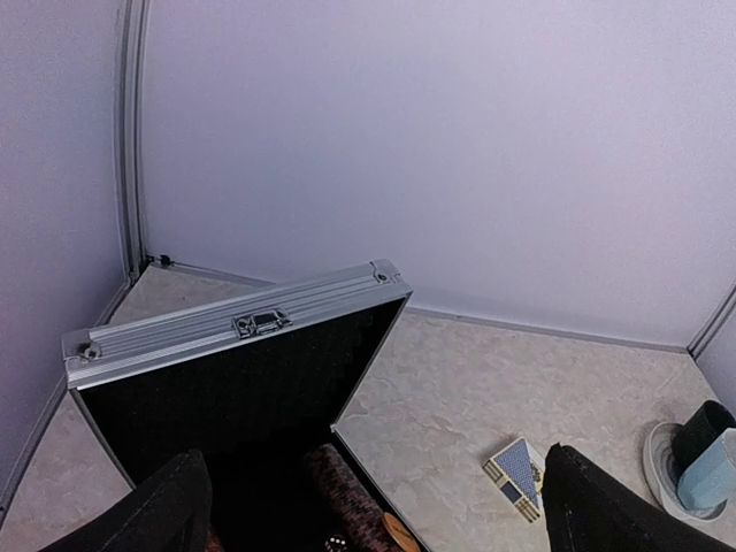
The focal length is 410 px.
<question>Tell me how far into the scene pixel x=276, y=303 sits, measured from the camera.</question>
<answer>214 mm</answer>
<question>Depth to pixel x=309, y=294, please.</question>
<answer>225 mm</answer>
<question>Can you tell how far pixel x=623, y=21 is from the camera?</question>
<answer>397 mm</answer>
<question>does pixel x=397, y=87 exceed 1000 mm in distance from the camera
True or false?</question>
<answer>False</answer>
